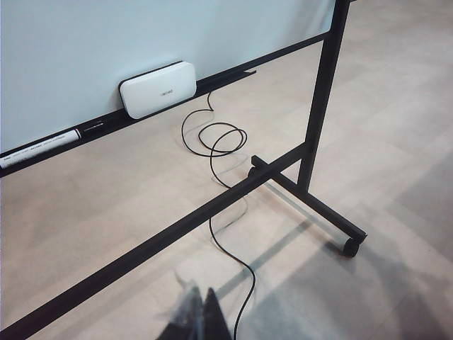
[INFO] the thin white stick at <39, 147> left or right of hand: left
[INFO] the thin white stick at <39, 147> offset from the jaw tips along pointing direction: 34.2cm
